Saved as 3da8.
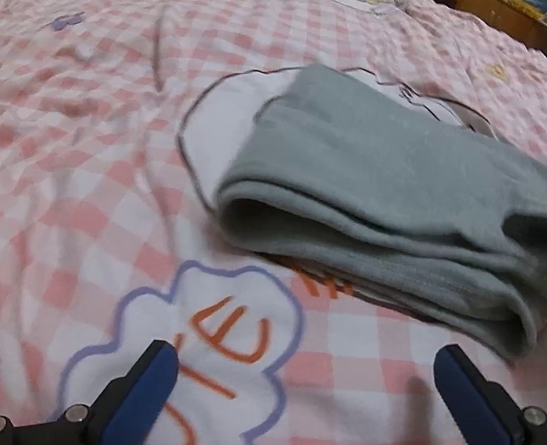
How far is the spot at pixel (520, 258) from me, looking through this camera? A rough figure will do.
It's about 0.12 m away.
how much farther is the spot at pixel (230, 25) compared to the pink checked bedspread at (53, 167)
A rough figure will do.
0.16 m farther.
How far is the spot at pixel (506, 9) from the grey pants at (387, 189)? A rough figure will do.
roughly 2.49 m
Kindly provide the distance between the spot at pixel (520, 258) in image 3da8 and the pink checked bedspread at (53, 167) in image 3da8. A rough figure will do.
About 0.26 m.
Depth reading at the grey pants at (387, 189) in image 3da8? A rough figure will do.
About 0.15 m.
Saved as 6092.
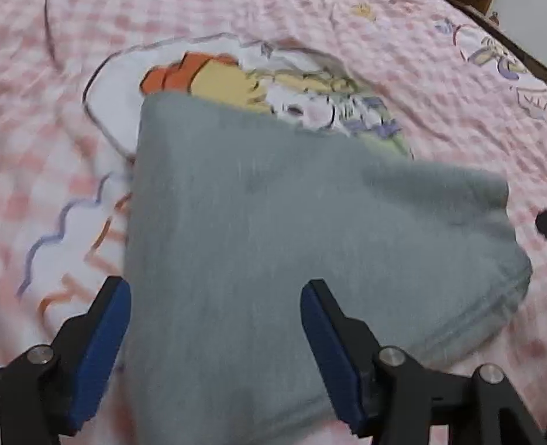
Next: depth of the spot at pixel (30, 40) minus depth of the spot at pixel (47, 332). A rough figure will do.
by 0.16 m
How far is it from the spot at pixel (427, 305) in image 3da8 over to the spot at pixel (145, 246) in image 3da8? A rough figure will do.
Around 0.13 m, point to point.
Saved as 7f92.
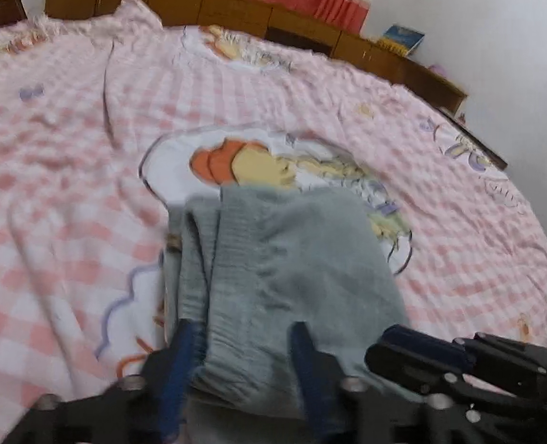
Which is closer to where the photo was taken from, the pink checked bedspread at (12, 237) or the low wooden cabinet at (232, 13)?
That would be the pink checked bedspread.
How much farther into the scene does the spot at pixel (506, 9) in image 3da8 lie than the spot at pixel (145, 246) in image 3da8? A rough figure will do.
1.33 m farther.
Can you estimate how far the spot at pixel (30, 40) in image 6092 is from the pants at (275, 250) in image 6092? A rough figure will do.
My estimate is 0.36 m.
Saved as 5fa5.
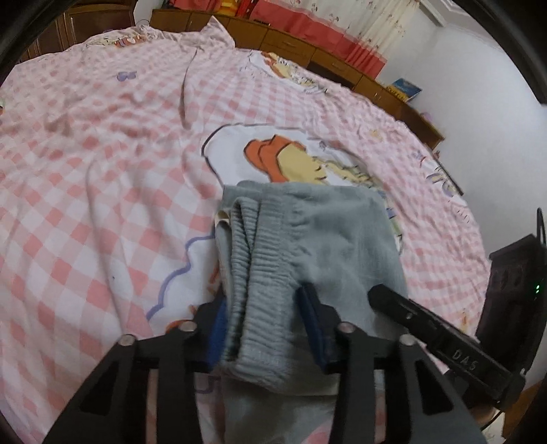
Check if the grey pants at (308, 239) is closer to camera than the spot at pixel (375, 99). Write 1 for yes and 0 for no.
1
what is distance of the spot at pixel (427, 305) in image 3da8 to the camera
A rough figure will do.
0.13 m, roughly.
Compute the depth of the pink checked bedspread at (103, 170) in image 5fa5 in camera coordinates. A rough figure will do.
That's 0.15 m.
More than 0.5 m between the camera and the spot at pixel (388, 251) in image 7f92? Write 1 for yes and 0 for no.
0
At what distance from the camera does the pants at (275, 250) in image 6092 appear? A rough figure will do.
0.20 m from the camera.
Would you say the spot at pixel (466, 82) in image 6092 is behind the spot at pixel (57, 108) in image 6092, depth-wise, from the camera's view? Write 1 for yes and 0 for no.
1
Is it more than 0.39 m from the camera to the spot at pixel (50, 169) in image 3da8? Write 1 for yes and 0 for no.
0
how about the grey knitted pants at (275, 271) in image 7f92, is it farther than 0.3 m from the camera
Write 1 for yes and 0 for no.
0
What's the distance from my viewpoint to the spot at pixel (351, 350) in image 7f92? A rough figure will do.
I'd say 0.15 m.
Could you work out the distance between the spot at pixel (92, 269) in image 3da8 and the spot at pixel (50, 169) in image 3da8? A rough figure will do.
Somewhere around 0.09 m.
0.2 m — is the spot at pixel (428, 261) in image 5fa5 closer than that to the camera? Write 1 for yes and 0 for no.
0
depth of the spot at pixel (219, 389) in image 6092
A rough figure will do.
It's roughly 0.15 m from the lens.
